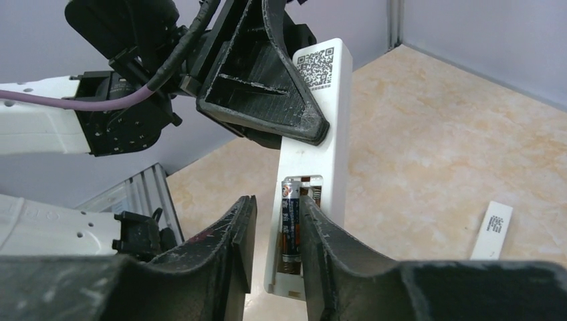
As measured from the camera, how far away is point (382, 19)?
2.538 ft

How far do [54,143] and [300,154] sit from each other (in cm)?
23.4

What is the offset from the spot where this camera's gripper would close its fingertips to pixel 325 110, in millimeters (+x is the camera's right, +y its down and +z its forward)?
(27, -49, 12)

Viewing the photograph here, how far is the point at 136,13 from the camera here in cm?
20.5

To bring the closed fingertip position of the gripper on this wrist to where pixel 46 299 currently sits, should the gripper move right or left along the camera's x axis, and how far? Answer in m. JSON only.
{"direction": "left", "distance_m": 0.021}

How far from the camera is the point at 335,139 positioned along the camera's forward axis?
153 millimetres

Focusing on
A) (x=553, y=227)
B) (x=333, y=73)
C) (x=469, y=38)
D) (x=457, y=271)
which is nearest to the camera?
(x=457, y=271)

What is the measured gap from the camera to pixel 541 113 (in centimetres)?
52.2

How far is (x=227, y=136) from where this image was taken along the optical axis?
2.478ft

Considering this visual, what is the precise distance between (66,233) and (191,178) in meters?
0.32

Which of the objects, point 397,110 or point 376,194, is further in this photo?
point 397,110

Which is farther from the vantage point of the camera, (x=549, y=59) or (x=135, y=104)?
(x=549, y=59)

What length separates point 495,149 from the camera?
1.632ft

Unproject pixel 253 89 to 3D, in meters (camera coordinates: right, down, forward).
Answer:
(-0.019, -0.046, 0.180)

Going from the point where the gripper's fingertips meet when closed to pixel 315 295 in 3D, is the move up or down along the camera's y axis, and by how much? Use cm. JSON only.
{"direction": "down", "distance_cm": 1.7}

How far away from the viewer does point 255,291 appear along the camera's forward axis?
1.467 ft

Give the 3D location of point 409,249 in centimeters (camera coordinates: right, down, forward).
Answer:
(18.7, 12.9, 42.7)

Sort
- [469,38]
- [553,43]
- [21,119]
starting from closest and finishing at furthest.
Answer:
1. [21,119]
2. [553,43]
3. [469,38]

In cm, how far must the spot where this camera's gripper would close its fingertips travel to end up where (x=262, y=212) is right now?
39.9

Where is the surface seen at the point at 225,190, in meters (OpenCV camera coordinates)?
(-0.120, 0.059, 0.598)

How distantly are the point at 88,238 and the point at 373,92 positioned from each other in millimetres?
614

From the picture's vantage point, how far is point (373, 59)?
843 millimetres

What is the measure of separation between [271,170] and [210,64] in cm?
41.5

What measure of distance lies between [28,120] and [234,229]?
0.25m

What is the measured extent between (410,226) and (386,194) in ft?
0.22

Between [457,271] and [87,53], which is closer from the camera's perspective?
[457,271]

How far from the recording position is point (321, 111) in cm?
16.2
